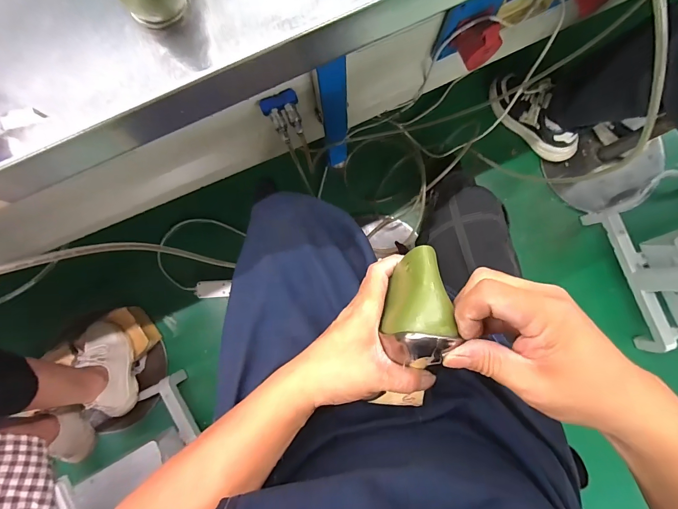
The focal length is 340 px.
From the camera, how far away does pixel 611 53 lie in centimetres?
65.3

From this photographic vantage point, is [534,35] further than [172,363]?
No

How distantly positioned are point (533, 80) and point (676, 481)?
716mm

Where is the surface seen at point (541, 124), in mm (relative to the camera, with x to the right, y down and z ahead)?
(545, -351, 929)

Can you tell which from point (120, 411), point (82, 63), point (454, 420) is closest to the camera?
point (82, 63)

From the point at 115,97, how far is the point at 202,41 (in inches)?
3.29

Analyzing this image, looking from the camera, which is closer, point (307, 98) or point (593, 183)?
point (307, 98)

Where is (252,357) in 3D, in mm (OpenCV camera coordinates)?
(-106, 126, 423)

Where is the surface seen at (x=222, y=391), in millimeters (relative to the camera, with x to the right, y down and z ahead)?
(-137, 161, 406)

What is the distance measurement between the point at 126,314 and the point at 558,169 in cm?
127.6

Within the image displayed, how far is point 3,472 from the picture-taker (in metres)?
0.469

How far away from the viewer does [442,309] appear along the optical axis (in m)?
0.254

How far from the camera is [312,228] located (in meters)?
0.495

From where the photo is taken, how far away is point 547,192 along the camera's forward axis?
3.254ft

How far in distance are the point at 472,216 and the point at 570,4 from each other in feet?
1.888

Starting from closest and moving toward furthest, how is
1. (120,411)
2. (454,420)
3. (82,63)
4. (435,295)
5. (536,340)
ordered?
1. (536,340)
2. (435,295)
3. (82,63)
4. (454,420)
5. (120,411)

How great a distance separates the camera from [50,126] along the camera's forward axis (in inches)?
10.73

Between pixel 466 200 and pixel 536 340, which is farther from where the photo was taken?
pixel 466 200

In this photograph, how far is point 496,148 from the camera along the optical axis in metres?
1.007

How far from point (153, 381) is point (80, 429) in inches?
7.01

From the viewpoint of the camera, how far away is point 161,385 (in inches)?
34.52

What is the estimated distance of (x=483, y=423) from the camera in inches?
14.00

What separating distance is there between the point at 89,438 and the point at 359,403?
835 millimetres
